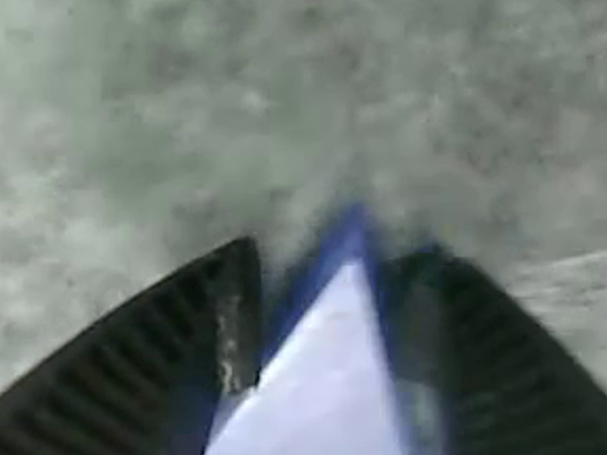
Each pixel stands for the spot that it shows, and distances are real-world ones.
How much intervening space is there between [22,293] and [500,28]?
75mm

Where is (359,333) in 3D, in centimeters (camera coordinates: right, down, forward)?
(0.7, 1.3, 12.2)

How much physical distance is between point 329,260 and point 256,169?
0.015 meters

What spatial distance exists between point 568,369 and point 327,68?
0.044 metres

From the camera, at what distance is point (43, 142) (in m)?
0.127

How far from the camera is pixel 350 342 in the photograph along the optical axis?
0.402 feet

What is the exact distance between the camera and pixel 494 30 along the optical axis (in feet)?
0.367

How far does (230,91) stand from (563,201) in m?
0.044

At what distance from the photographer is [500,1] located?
0.362 feet

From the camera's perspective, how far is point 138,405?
0.099 metres

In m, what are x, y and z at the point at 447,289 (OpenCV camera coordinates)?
(0.017, 0.007, 0.116)

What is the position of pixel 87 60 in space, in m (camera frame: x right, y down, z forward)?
(-0.028, -0.021, 0.121)

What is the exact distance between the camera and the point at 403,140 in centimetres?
11.9

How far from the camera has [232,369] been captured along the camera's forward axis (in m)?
0.117

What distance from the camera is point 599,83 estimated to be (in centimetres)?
11.3

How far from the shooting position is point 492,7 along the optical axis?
0.111 m
